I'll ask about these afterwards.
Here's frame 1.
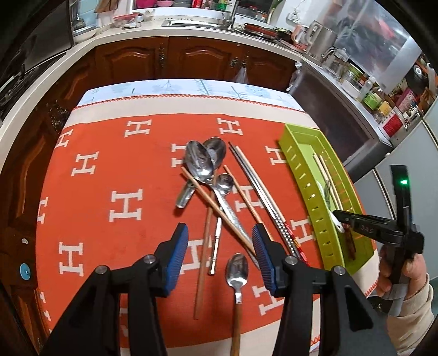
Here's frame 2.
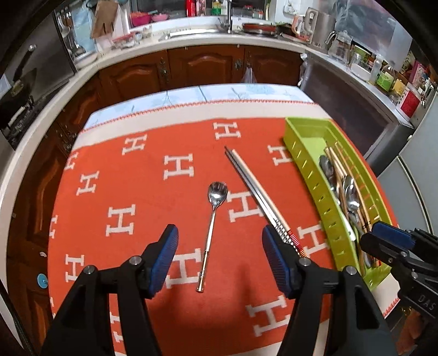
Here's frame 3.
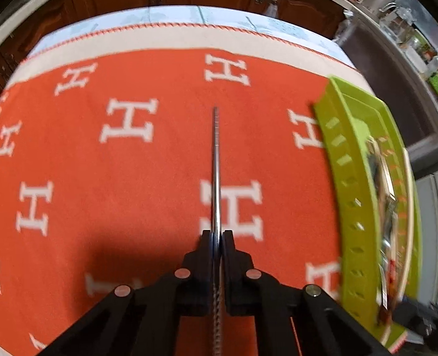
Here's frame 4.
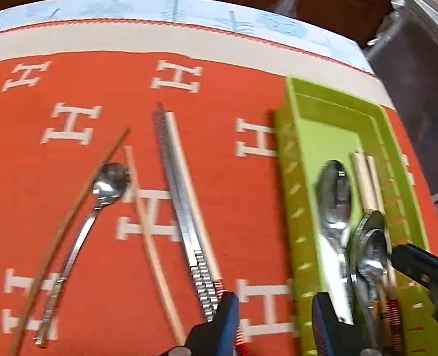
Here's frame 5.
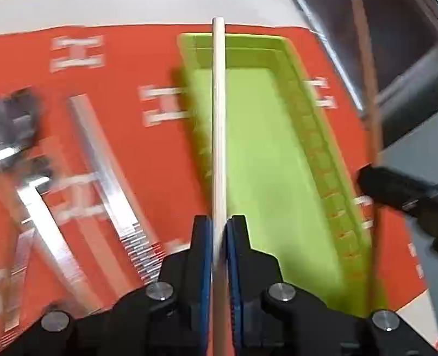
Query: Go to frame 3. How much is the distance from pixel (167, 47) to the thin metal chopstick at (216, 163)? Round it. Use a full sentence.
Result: Pixel (167, 47) and the thin metal chopstick at (216, 163) sit about 16 centimetres from each other.
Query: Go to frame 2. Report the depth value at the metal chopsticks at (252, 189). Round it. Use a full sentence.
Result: The distance between the lens and the metal chopsticks at (252, 189) is 23 centimetres.
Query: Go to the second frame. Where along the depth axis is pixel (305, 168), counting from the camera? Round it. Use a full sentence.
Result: Pixel (305, 168) has a depth from the camera of 23 centimetres.
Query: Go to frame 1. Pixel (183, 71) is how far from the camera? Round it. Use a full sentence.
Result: Pixel (183, 71) is at a depth of 68 centimetres.
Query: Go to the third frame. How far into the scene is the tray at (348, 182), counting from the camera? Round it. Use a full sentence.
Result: Looking through the camera, the tray at (348, 182) is about 14 centimetres away.
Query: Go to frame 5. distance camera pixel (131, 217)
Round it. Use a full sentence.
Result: The z-distance from the camera to pixel (131, 217) is 26 centimetres.
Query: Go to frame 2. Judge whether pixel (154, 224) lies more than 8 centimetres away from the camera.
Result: Yep.
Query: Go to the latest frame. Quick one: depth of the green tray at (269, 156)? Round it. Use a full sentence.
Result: In camera coordinates, the green tray at (269, 156) has a depth of 32 centimetres.
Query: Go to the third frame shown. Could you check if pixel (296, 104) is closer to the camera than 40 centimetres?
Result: Yep.
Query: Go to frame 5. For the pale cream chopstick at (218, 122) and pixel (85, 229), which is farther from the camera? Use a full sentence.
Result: Between pixel (85, 229) and the pale cream chopstick at (218, 122), the one that lies farther from the camera is pixel (85, 229).
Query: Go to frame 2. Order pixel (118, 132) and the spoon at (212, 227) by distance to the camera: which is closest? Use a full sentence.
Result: Weighing pixel (118, 132) against the spoon at (212, 227) for camera distance, the nearer is the spoon at (212, 227).
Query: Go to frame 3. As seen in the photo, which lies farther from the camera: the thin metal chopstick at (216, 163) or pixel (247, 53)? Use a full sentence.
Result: Of the thin metal chopstick at (216, 163) and pixel (247, 53), the one with the larger depth is pixel (247, 53).
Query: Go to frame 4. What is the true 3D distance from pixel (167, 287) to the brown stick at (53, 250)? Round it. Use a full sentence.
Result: Measured in 3D, the distance from pixel (167, 287) to the brown stick at (53, 250) is 9 centimetres.
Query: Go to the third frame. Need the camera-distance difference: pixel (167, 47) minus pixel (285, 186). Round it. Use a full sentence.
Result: Pixel (167, 47) sits deeper in the scene than pixel (285, 186), by 3 centimetres.
